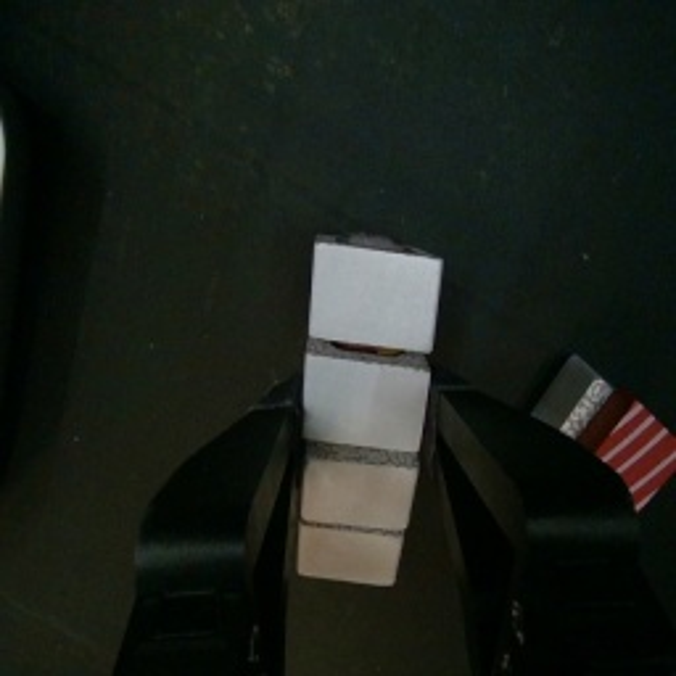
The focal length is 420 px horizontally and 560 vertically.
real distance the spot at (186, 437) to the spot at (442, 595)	13.7 centimetres
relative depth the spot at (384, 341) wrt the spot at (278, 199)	-4.5 centimetres
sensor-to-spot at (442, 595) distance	20.3 centimetres
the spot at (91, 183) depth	16.8 centimetres
